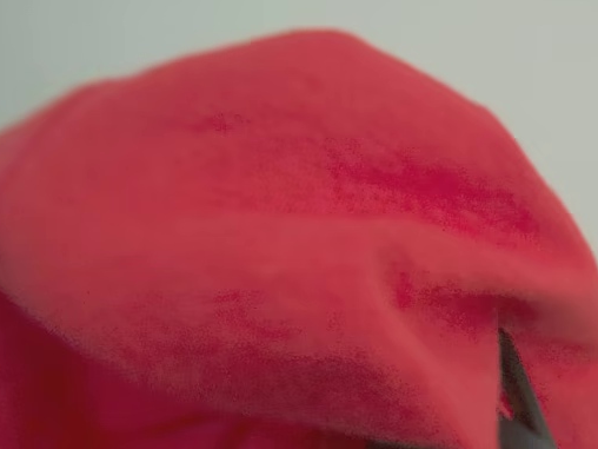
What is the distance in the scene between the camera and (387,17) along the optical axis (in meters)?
0.359

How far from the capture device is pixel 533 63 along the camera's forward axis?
36.0cm

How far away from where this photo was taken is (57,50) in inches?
14.82

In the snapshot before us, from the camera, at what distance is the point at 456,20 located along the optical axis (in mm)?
356

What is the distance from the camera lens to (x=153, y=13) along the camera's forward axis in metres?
0.367

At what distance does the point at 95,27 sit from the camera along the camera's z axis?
14.63 inches

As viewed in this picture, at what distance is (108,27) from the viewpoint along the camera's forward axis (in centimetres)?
37.1

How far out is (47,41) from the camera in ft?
1.232

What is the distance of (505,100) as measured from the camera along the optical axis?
36.9 cm
